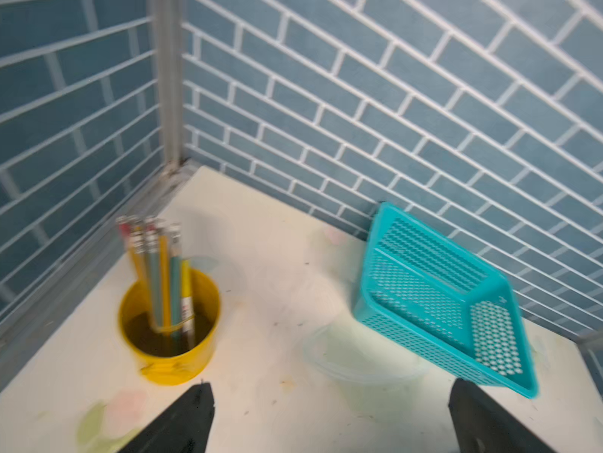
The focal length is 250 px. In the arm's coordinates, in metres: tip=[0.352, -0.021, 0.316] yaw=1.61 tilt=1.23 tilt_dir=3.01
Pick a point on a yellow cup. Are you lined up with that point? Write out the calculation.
Yellow cup: pixel (174, 370)
Where the gripper would land if lowered straight down: (221, 452)
Gap right in the image ≈ -0.075 m
Gap up in the image ≈ 0.063 m
Image right, in the arm's axes = (cos(yaw), sin(yaw)) = (cos(1.61), sin(1.61)) = (-0.039, 0.999)
Image up, in the arm's axes = (-sin(yaw), cos(yaw)) = (-0.999, -0.039)
Move = gap right * image right + gap up * image up = -0.075 * (-0.039, 0.999) + 0.063 * (-0.999, -0.039) = (-0.060, -0.077) m
New position = tip + move = (0.352, -0.021) + (-0.060, -0.077) = (0.292, -0.098) m
Distance to move = sqrt((-0.060)^2 + (-0.077)^2) = 0.098 m
Lined up (within 0.02 m)? 0.098 >= 0.02, so no
